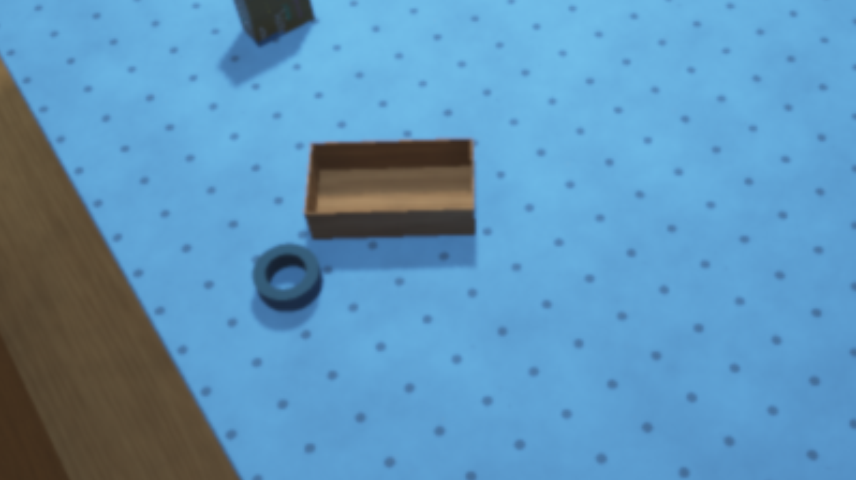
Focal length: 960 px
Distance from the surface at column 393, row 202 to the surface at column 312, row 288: 4 in
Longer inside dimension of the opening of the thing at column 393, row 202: 5 in
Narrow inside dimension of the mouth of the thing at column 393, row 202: 3 in
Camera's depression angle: 56°
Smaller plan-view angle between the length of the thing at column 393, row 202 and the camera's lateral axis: 1°
